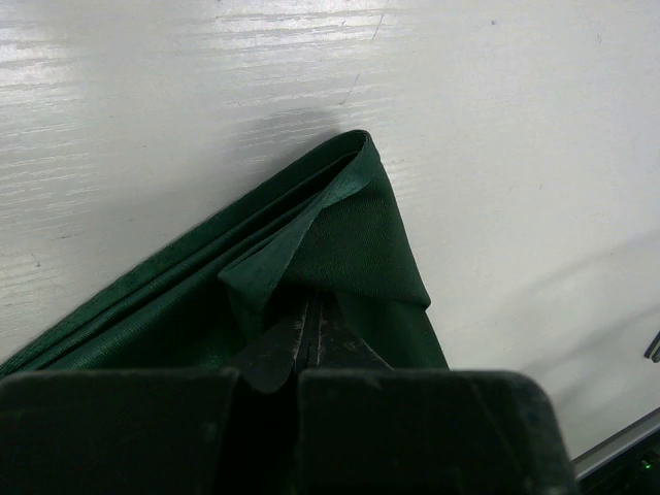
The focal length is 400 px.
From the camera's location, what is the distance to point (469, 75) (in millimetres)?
156

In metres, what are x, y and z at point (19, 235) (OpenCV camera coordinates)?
(-0.090, -0.005, 0.115)

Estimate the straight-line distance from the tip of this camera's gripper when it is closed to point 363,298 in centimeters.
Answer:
2.7

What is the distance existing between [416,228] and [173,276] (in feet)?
0.33

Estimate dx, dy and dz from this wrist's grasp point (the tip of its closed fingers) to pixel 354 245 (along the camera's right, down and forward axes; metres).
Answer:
(0.014, -0.019, 0.001)

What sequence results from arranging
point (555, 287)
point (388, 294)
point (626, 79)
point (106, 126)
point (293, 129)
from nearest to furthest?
point (106, 126), point (293, 129), point (388, 294), point (626, 79), point (555, 287)

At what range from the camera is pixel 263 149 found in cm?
13.4

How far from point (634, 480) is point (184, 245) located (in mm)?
518

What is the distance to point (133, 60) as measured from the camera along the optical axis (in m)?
0.11

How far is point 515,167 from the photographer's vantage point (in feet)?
0.61

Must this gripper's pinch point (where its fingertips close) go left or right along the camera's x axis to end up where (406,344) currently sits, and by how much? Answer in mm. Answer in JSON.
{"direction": "right", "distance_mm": 40}

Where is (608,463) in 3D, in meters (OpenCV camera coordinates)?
(0.277, 0.211, 0.401)

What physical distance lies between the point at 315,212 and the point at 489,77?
92mm

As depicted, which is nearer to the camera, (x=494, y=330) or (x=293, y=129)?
(x=293, y=129)

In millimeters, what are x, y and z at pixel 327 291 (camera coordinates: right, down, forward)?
(-2, 13, 140)

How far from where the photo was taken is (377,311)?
173 millimetres

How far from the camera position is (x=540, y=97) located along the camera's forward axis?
0.18 meters

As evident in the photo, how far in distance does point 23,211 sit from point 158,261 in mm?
38

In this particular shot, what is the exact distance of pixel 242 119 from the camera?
0.418 ft

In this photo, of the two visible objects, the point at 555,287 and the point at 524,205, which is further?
the point at 555,287

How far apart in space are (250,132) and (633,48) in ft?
0.61

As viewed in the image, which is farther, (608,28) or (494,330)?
(494,330)

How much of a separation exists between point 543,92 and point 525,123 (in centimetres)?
1.5

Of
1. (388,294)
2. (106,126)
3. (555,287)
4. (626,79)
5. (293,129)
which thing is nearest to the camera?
(106,126)

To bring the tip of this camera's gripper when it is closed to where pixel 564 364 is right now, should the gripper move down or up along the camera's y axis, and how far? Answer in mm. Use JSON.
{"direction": "down", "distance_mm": 64}

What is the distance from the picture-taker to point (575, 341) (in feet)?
0.92

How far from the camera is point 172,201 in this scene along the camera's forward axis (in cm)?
12.9
